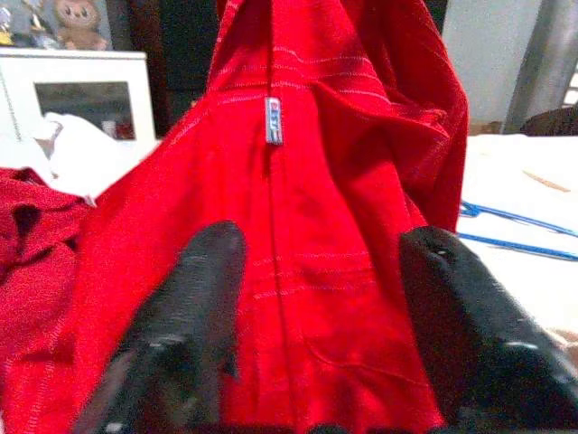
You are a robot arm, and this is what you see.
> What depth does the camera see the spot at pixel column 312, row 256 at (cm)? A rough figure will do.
Around 15cm
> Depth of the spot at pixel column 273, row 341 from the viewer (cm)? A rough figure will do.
Around 14cm
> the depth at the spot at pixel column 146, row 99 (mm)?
Around 1200mm
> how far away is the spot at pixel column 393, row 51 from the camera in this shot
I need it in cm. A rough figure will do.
Around 17cm
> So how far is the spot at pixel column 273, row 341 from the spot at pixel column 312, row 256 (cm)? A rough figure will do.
Around 4cm
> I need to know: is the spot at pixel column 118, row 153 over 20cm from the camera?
Yes
